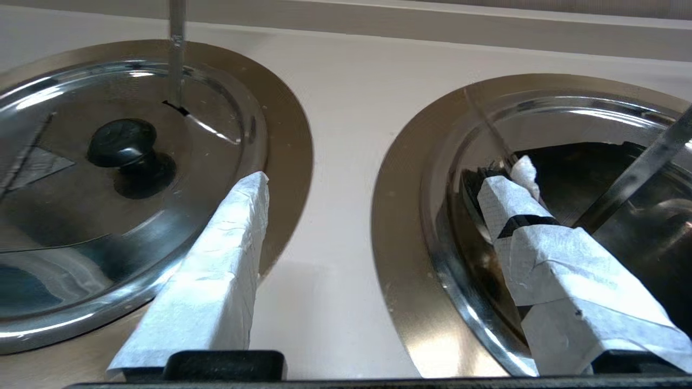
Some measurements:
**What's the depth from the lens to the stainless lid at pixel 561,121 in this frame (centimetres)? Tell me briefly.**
26.8 cm, roughly.

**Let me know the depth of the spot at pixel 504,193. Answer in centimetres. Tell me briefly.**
Approximately 10.6 cm.

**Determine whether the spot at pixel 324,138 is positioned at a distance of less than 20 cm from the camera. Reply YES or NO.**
NO

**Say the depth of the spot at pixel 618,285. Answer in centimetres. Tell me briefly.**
7.3 cm, roughly.

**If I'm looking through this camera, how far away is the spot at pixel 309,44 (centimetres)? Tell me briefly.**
Depth: 33.1 cm.

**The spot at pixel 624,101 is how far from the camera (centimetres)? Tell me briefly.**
Looks like 27.2 cm.

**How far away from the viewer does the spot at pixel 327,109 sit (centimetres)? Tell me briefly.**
About 28.1 cm from the camera.

